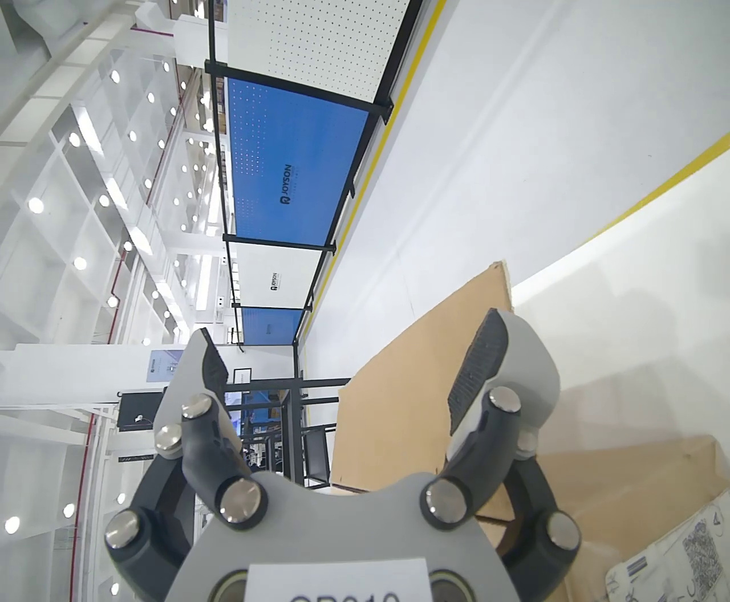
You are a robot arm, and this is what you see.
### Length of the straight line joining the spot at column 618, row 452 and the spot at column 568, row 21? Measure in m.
About 1.277 m.

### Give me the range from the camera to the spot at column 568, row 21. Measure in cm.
Somewhere near 78.7 cm.

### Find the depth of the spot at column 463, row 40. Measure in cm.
It's 127.7 cm away.

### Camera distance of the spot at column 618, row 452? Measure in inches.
Close to 7.4 in.

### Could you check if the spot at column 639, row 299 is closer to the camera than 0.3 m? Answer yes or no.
Yes

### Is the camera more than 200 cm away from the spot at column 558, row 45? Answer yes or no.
No

